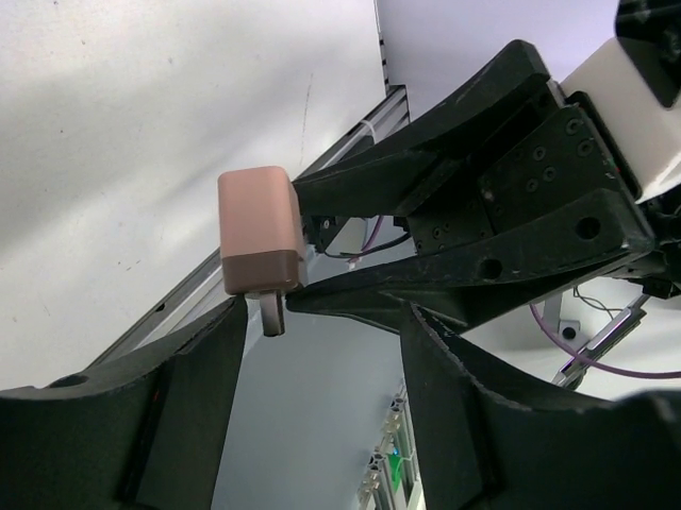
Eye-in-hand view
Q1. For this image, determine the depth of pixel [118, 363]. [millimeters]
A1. Approx. 86 millimeters.

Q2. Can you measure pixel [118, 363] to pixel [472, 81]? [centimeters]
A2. Approx. 16.2 centimeters.

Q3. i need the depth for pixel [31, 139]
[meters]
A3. Approx. 0.208 meters.

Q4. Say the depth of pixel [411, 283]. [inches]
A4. Approx. 6.2 inches.

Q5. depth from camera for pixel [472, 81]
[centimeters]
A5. Approx. 17.0 centimeters.

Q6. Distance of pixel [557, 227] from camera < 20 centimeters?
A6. Yes.

